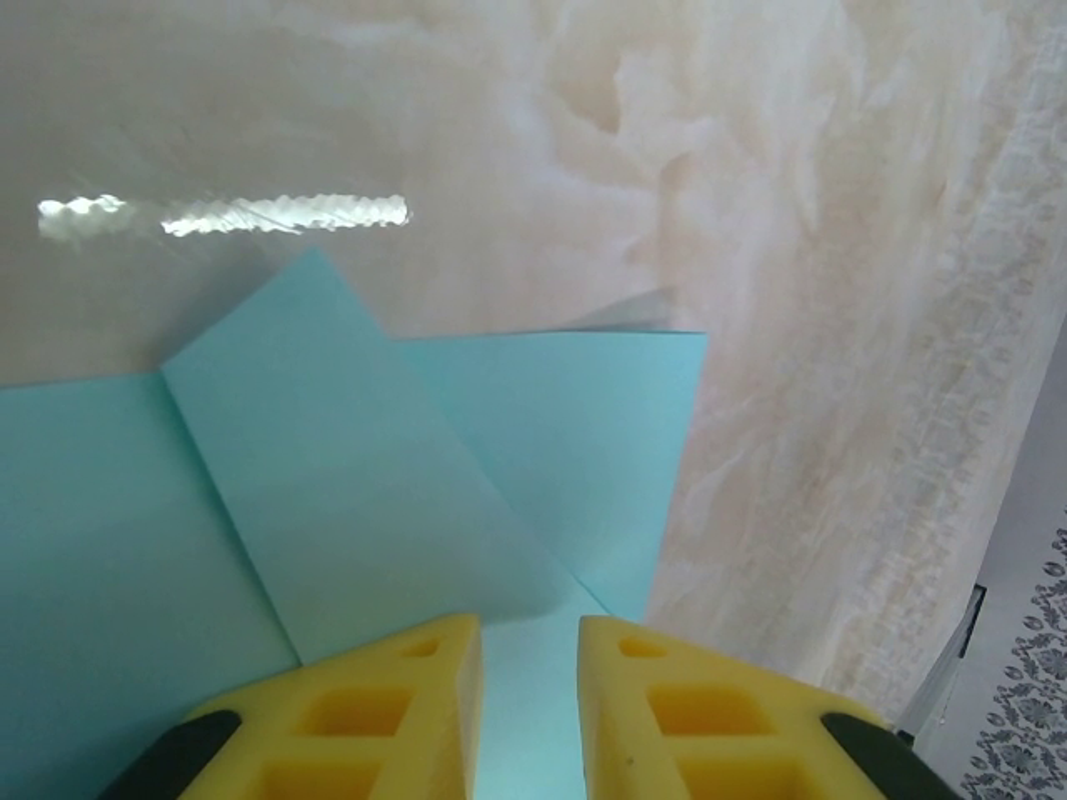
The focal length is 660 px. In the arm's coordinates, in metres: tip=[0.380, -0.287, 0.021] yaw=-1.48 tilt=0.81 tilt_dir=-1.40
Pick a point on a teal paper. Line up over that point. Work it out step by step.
Teal paper: pixel (135, 615)
Where the gripper would land: (507, 630)
Gap right in the image ~ -0.045 m
Gap up in the image ~ 0.027 m
Image right, in the arm's axes = (cos(yaw), sin(yaw)) = (cos(-1.48), sin(-1.48)) = (0.091, -0.996)
Image up, in the arm's axes = (-sin(yaw), cos(yaw)) = (0.996, 0.091)
Move = gap right * image right + gap up * image up = -0.045 * (0.091, -0.996) + 0.027 * (0.996, 0.091) = (0.023, 0.047) m
Goal = tip + move = (0.380, -0.287) + (0.023, 0.047) = (0.403, -0.240) m
Distance to move = sqrt(0.023**2 + 0.047**2) = 0.052 m
Already lined up (within 0.02 m)? 0.052 >= 0.02, so no
